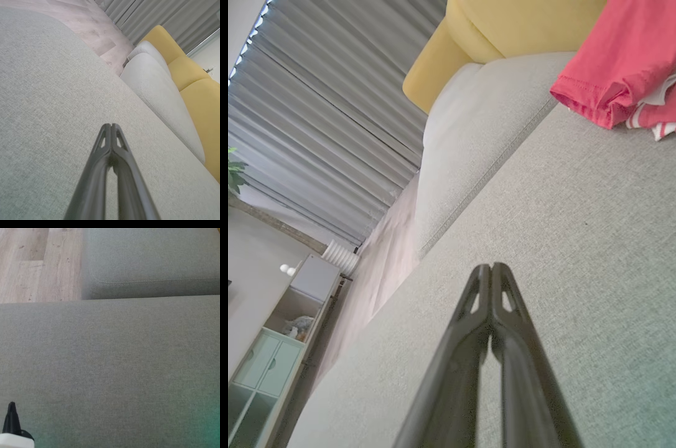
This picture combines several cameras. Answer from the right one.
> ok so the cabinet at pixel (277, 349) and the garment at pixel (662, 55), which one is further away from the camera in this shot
cabinet
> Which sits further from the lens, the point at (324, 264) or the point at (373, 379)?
point at (324, 264)
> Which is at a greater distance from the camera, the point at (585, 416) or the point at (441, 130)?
point at (441, 130)
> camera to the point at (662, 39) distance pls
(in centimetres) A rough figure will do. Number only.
19
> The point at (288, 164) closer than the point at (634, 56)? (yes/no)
No.
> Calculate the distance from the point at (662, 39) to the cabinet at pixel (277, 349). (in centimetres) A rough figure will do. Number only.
265
